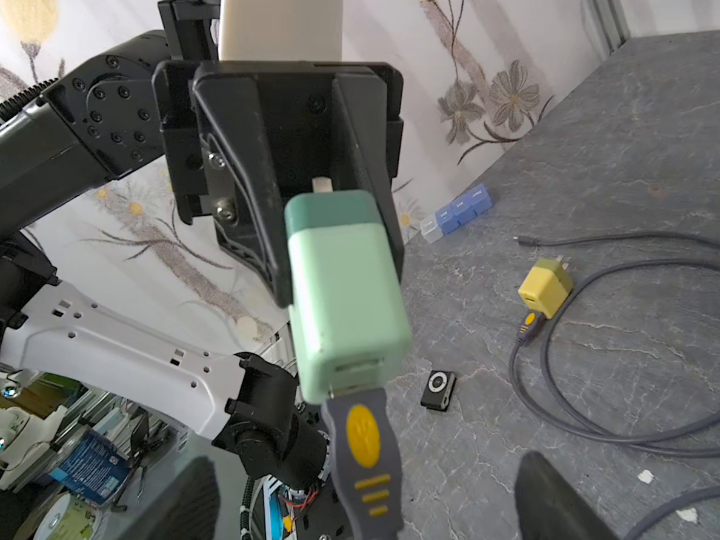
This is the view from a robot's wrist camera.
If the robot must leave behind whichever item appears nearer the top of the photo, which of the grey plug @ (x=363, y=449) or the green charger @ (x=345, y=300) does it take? the grey plug
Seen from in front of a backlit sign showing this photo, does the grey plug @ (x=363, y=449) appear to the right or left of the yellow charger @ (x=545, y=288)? left
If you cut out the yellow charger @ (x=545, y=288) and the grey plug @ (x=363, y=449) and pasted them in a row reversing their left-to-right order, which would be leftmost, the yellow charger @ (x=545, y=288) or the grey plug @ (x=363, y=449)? the yellow charger
